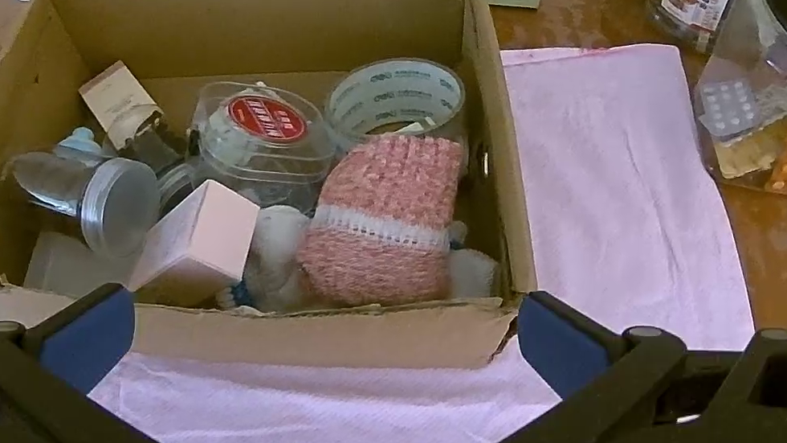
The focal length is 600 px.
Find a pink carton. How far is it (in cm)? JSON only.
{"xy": [205, 233], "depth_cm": 25.1}
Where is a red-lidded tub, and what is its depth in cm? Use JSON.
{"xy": [265, 125], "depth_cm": 32.0}
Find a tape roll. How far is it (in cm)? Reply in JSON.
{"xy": [397, 97], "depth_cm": 35.6}
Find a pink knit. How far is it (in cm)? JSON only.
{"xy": [389, 231], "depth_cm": 26.1}
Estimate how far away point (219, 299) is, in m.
0.27
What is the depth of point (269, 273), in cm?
28.2
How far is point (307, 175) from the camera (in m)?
0.31
